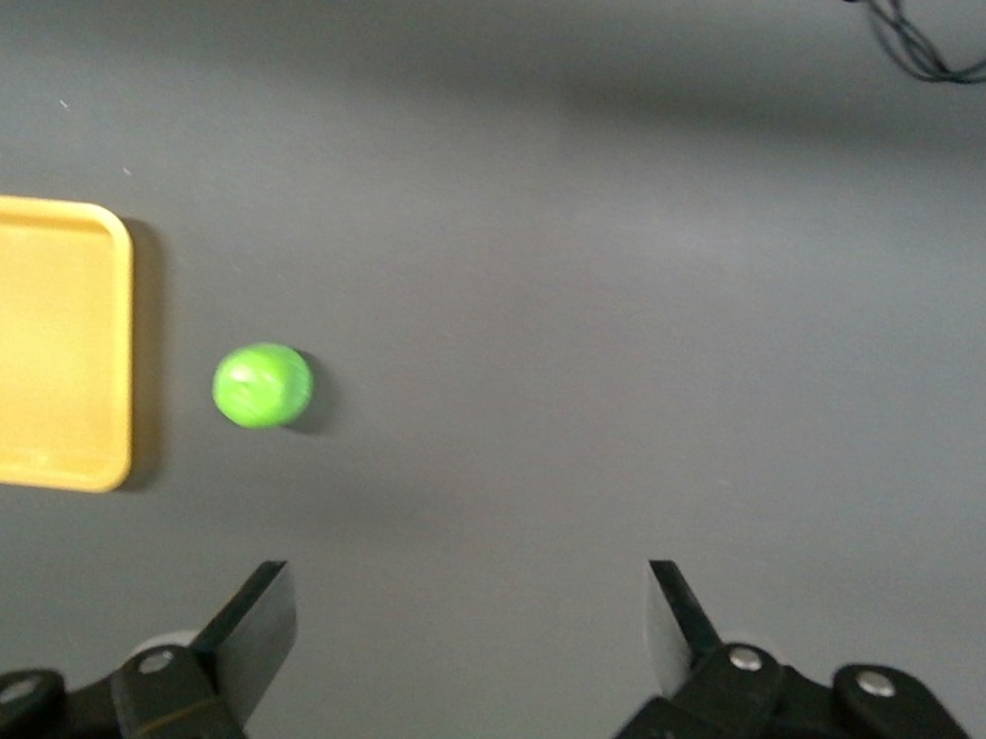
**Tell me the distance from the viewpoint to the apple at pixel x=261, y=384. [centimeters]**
49.7 centimeters

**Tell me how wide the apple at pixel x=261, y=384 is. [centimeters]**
8.6 centimeters

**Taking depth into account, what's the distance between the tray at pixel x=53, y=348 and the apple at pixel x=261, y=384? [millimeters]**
249 millimeters

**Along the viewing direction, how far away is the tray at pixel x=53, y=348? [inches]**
22.6 inches

